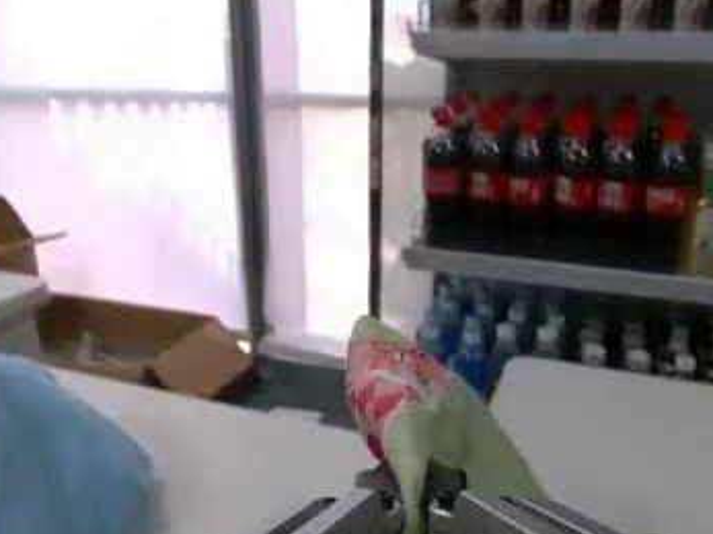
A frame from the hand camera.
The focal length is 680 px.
Can you tell if the spot at pixel column 122, row 526 is closer to the camera than the spot at pixel column 321, row 54? Write 1 for yes and 0 for no. 1
Depth difference? the spot at pixel column 19, row 319 vs. the spot at pixel column 576, row 487. Roughly is fine. 0.4m
Compute the depth of the spot at pixel column 253, row 278 in camera coordinates. Roughly is fine. 2.1m
Estimate how far the spot at pixel column 19, row 319 lies from the spot at pixel column 122, row 526 in the physical scene. Roughly is fine. 0.5m
